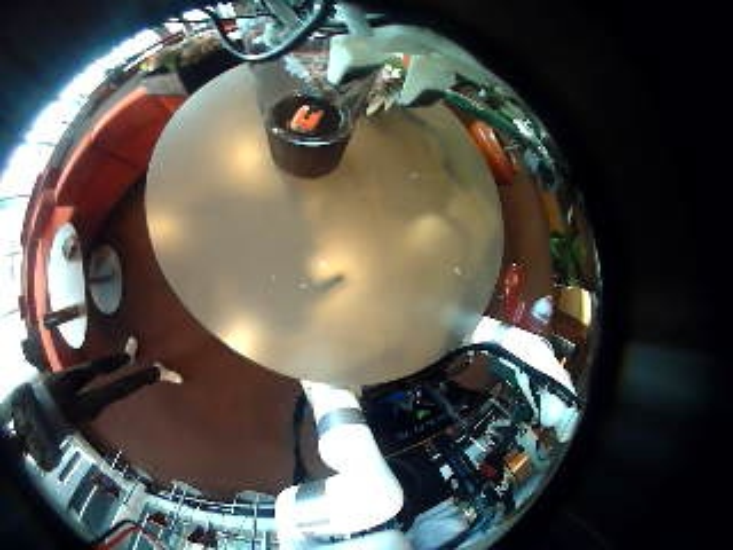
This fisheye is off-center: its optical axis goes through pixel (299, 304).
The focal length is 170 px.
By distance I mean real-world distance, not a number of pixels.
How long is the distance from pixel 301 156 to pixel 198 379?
139.2 cm

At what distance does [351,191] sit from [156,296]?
128.7cm

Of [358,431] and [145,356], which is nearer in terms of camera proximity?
[358,431]

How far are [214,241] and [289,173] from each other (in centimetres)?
16.2

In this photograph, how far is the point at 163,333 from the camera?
1.026m

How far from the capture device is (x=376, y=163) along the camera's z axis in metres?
0.230

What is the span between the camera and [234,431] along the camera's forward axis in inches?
47.30

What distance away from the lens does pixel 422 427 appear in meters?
0.296

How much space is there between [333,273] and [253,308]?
5.58 inches

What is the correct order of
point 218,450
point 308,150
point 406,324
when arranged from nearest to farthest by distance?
point 308,150 < point 406,324 < point 218,450

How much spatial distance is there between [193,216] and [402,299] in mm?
391

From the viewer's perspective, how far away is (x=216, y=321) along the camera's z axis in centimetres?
28.0

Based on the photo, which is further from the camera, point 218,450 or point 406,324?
point 218,450

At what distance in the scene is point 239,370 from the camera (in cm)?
109.5

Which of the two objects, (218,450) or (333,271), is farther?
(218,450)

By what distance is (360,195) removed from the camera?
24.3cm

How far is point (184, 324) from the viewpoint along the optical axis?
3.343 ft

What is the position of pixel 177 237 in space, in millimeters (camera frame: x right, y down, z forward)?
(-205, -118, 246)

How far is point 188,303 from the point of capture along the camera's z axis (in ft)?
0.888

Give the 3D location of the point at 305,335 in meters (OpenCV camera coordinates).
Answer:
(0.015, 0.052, 0.290)

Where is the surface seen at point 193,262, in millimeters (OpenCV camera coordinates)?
(-173, -73, 257)

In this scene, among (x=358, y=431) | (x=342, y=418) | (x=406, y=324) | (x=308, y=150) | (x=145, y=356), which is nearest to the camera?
(x=308, y=150)

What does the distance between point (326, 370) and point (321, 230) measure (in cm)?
24.5
